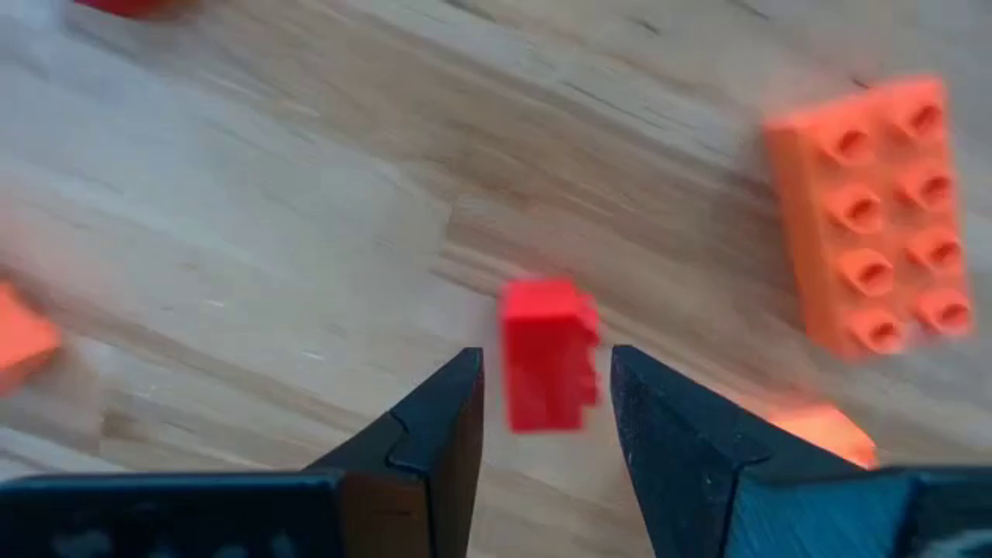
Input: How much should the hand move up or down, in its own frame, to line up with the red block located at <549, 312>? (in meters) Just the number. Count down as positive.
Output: -0.009
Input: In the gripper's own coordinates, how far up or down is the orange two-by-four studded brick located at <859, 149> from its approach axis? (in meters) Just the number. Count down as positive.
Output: -0.043
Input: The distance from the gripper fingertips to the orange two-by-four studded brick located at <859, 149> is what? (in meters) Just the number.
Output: 0.087
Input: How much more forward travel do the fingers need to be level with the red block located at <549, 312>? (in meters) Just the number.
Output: 0.010
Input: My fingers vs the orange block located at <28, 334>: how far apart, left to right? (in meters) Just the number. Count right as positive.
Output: -0.159
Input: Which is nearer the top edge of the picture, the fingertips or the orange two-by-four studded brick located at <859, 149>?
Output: the orange two-by-four studded brick located at <859, 149>
